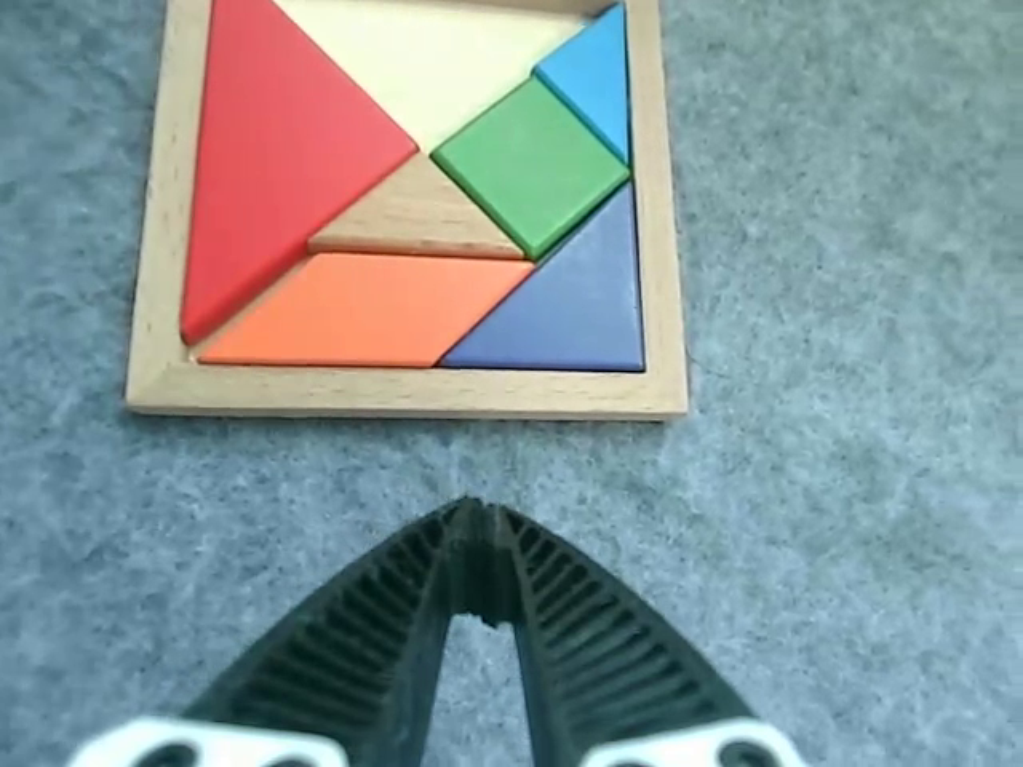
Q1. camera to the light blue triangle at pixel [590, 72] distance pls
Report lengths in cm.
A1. 18.7 cm

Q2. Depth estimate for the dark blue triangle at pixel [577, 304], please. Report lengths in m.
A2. 0.172 m

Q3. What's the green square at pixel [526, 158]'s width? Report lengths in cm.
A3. 3.6 cm

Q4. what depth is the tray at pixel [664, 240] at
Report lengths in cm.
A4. 18.0 cm

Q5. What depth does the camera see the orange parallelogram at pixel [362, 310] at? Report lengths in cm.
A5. 16.2 cm

